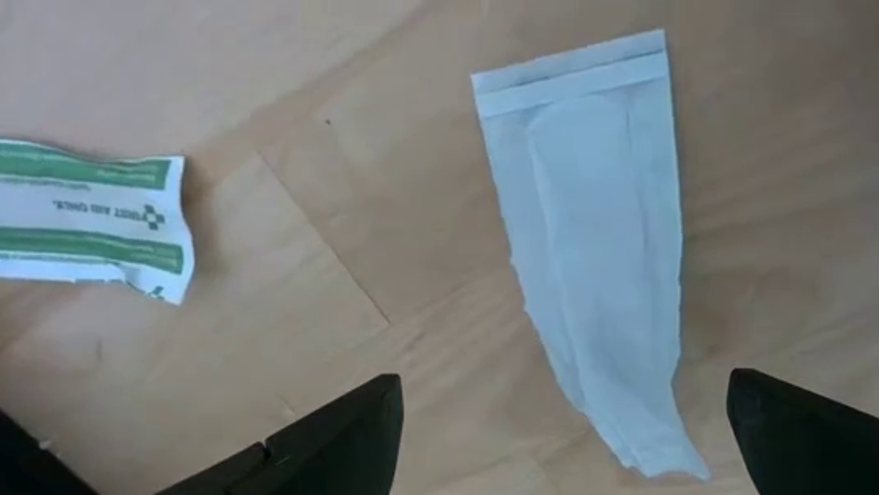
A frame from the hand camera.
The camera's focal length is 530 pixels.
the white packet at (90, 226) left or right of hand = Left
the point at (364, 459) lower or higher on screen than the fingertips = Lower
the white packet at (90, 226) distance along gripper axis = 2 centimeters
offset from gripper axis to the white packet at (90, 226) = Left: 10 centimeters, then up: 3 centimeters
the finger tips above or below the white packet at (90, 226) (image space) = Below
